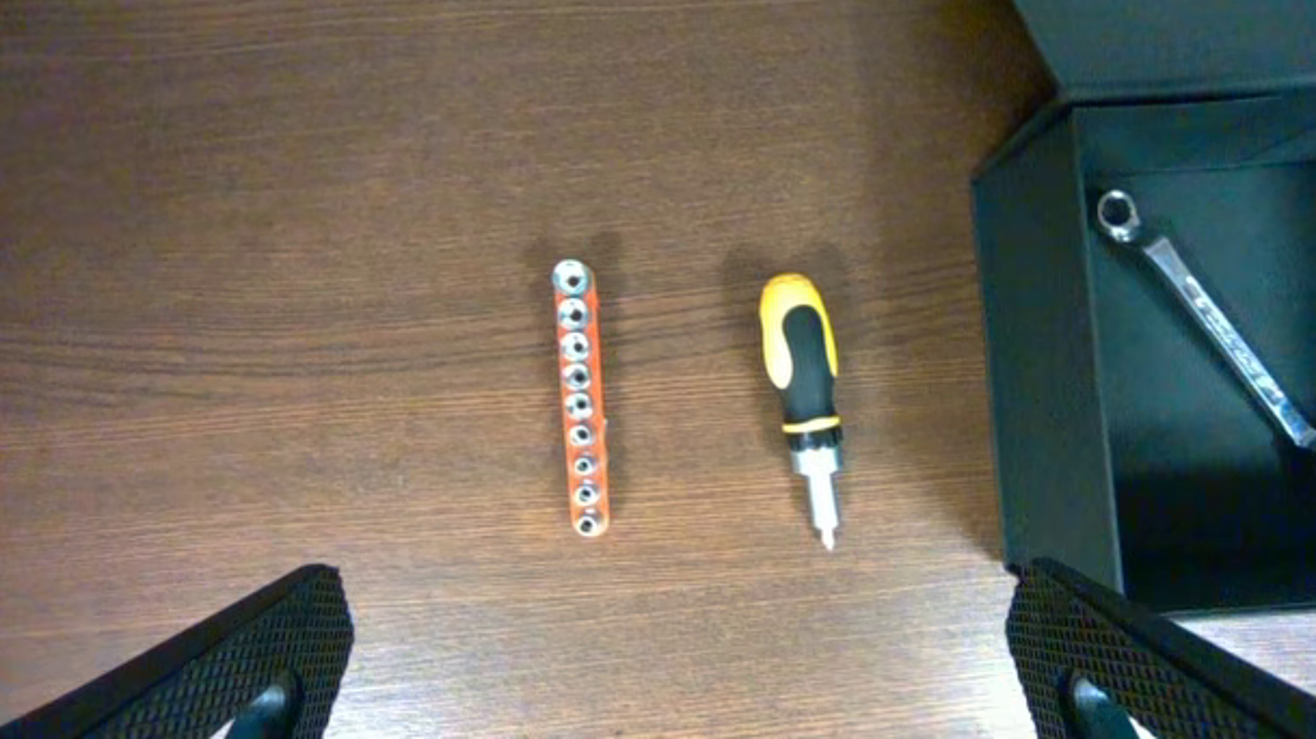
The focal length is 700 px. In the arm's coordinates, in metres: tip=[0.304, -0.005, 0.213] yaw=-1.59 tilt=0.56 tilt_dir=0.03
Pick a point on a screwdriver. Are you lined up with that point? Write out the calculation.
Screwdriver: at (796, 327)
Spot straight below the gripper: (696, 479)
Error right in the picture ≈ 0.041 m
Error up in the picture ≈ 0.066 m
Picture right, in the arm's axes = (cos(yaw), sin(yaw)) = (cos(-1.59), sin(-1.59)) = (-0.019, -1.000)
Picture up, in the arm's axes = (-sin(yaw), cos(yaw)) = (1.000, -0.019)
Move = error right * picture right + error up * picture up = 0.041 * (-0.019, -1.000) + 0.066 * (1.000, -0.019) = (0.065, -0.042) m
Goal = tip + move = (0.304, -0.005) + (0.065, -0.042) = (0.369, -0.047) m
Length of the move = sqrt(0.065^2 + (-0.042)^2) = 0.077 m
Lined up (within 0.02 m)? 0.077 >= 0.02, so no
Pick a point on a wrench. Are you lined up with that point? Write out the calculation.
Wrench: at (1126, 232)
Spot straight below the gripper: (696, 479)
Error right in the picture ≈ 0.194 m
Error up in the picture ≈ 0.114 m
Picture right, in the arm's axes = (cos(yaw), sin(yaw)) = (cos(-1.59), sin(-1.59)) = (-0.019, -1.000)
Picture up, in the arm's axes = (-sin(yaw), cos(yaw)) = (1.000, -0.019)
Move = error right * picture right + error up * picture up = 0.194 * (-0.019, -1.000) + 0.114 * (1.000, -0.019) = (0.110, -0.196) m
Goal = tip + move = (0.304, -0.005) + (0.110, -0.196) = (0.414, -0.201) m
Length of the move = sqrt(0.110^2 + (-0.196)^2) = 0.225 m
Lined up (within 0.02 m)? 0.225 >= 0.02, so no
